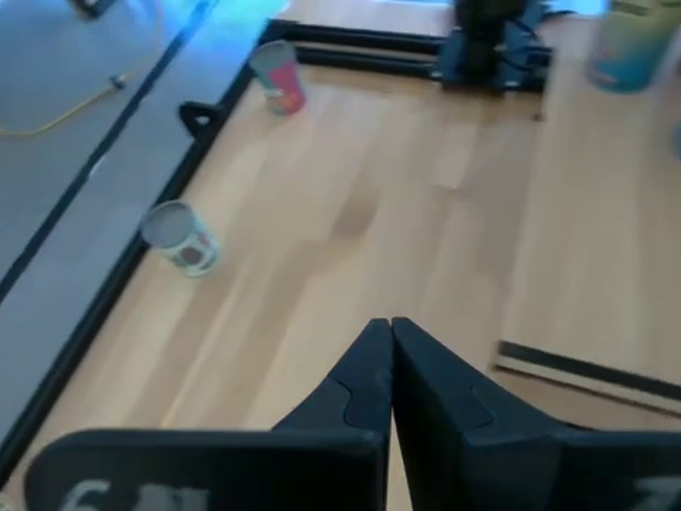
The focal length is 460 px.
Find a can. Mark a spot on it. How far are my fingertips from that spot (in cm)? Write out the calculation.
Where the fingertips would meet: pixel (385, 341), depth ~ 11.0 cm
Can: pixel (176, 233), depth ~ 55.0 cm
Forward = object depth - fingertip depth = 55.0 - 11.0 = 44.0 cm
Right of the fingertips ~ -21.0 cm
Down from the fingertips ~ -5.2 cm
Total distance = sqrt(forward**2 + right**2 + down**2) = sqrt(44.0**2 + (-21.0)**2 + (-5.2)**2) = 49.0 cm
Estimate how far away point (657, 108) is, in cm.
43.2
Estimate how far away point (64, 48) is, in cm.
258.1
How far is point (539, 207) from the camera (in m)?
0.404
